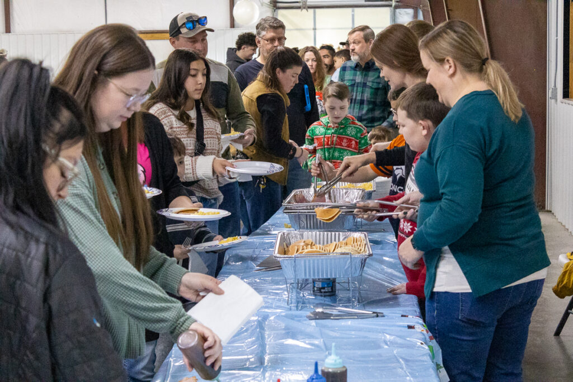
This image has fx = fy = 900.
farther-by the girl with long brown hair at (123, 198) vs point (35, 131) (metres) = 0.56
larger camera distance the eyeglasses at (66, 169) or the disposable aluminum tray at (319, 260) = disposable aluminum tray
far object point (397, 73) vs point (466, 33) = point (397, 73)
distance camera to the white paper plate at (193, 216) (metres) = 3.15
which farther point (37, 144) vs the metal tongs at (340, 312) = metal tongs at (340, 312)
